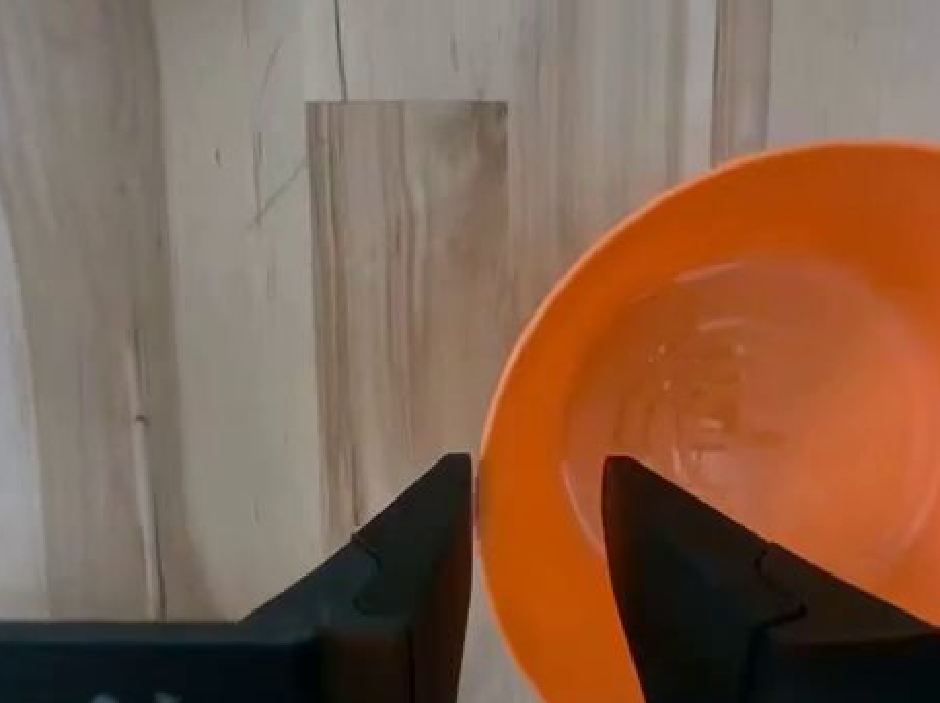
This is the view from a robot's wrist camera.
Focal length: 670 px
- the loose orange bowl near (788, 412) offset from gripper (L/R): Right 0.057 m.
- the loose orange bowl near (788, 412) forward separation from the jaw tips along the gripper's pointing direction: 0.039 m.
